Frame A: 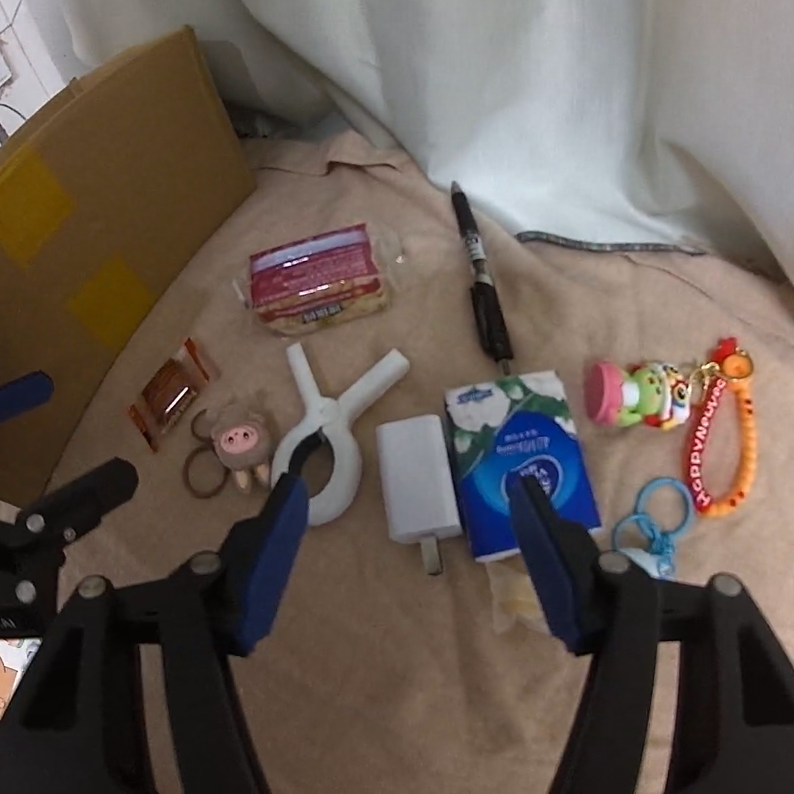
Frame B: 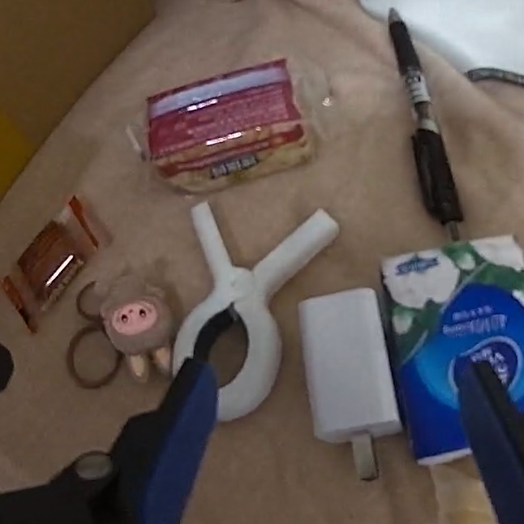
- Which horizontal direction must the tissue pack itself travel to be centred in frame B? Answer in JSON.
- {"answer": "left"}
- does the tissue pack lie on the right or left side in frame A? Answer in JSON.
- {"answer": "right"}
